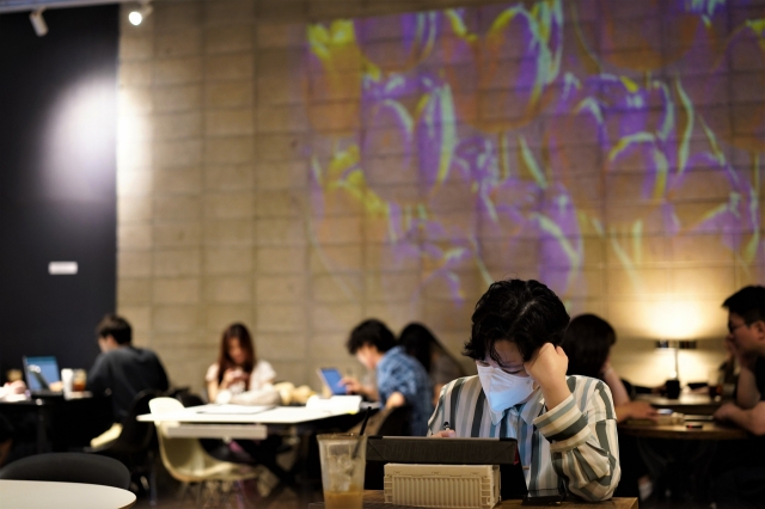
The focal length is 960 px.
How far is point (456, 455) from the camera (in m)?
2.037
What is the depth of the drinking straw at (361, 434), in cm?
186.1
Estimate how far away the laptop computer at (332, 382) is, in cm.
765.2
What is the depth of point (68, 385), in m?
7.719
